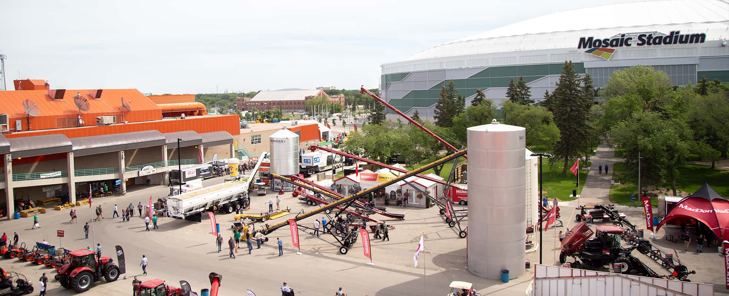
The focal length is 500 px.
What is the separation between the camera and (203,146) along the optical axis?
55.3 metres

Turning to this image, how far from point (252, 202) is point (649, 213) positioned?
28528mm

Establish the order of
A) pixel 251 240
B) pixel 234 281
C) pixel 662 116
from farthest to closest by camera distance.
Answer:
pixel 662 116
pixel 251 240
pixel 234 281

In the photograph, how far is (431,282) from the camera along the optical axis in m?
22.7

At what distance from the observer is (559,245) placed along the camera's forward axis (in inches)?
1103

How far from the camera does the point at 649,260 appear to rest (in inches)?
974

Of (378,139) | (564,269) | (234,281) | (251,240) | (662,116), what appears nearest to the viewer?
(564,269)

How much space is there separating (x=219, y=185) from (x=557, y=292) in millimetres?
26250

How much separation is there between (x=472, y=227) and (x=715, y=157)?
30.2m

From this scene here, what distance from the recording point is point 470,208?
2336 centimetres

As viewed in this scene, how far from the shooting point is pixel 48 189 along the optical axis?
41469 millimetres

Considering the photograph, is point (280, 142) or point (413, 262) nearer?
point (413, 262)

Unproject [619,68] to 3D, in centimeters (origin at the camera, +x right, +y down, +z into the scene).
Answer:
(3935, -1228, 7781)

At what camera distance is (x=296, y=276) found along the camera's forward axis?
78.6 feet

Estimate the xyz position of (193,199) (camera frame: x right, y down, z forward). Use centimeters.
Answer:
(-1157, 350, 3403)

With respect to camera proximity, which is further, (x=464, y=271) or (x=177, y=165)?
(x=177, y=165)

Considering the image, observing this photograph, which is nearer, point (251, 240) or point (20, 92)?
point (251, 240)

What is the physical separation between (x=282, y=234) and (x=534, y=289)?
16.7m

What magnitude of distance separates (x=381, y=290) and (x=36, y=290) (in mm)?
15568

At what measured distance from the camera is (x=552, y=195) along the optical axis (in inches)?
1641

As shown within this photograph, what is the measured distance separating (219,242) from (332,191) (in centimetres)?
1098

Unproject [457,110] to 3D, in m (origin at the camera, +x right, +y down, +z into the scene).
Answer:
(13.12, -5.34, 71.25)

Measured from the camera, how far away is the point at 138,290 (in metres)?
20.2
